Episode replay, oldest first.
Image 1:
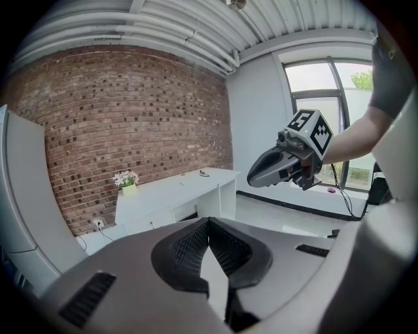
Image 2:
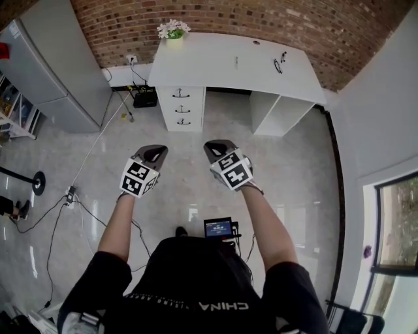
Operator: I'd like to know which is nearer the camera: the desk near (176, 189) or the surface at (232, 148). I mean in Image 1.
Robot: The desk near (176, 189)
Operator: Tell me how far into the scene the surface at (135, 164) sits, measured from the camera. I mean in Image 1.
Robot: Roughly 3.0 ft
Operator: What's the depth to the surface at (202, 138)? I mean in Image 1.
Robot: Roughly 4.9 ft
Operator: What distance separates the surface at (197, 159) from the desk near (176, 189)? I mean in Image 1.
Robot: Roughly 2.5 ft
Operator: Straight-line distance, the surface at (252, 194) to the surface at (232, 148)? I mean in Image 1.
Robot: Roughly 3.5 ft
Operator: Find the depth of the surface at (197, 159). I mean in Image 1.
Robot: Roughly 4.8 ft
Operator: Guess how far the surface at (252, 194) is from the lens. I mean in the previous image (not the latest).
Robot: Roughly 6.3 ft
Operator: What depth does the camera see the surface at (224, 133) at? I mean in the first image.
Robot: Roughly 6.0 ft
